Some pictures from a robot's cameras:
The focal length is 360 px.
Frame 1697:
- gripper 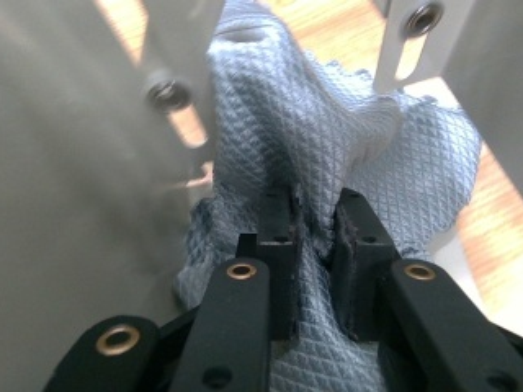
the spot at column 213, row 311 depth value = 6.0 cm
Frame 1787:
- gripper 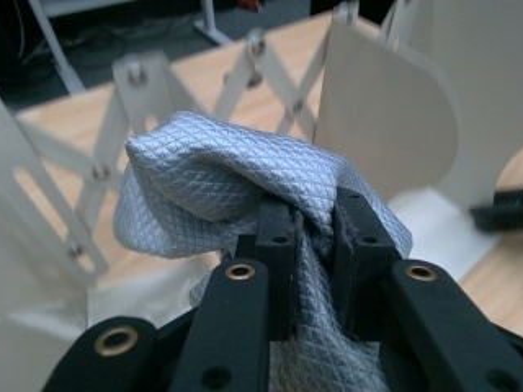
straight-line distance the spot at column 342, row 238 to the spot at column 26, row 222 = 17.5 cm
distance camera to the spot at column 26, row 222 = 18.8 cm
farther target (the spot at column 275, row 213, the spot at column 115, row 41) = the spot at column 115, row 41
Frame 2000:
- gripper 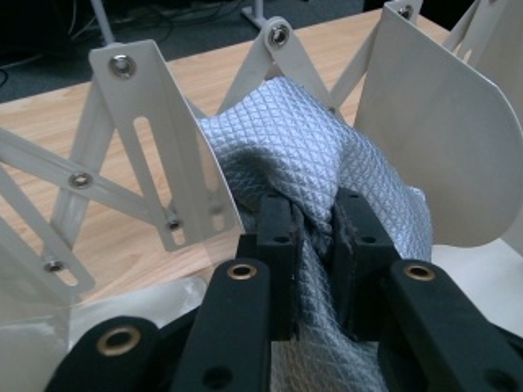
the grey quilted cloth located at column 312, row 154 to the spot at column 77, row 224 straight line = 13.7 cm
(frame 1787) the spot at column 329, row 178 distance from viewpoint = 9.6 cm
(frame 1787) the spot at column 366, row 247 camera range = 7.4 cm
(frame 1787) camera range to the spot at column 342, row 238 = 8.4 cm
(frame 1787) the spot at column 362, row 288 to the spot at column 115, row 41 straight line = 206.8 cm
